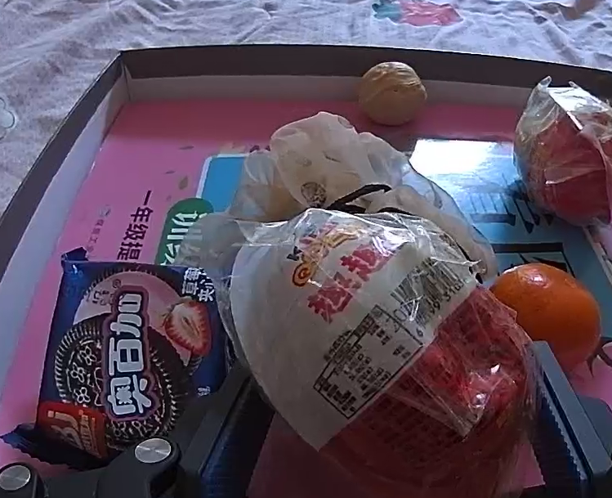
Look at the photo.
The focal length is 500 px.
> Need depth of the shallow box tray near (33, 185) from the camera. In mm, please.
Depth: 180 millimeters.
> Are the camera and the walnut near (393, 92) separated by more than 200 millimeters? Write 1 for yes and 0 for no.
1
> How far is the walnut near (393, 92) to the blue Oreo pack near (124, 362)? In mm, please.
~178 millimeters
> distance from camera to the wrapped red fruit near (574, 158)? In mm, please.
I'd say 165 millimeters.
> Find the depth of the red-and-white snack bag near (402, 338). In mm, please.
It's roughly 84 millimeters from the lens.
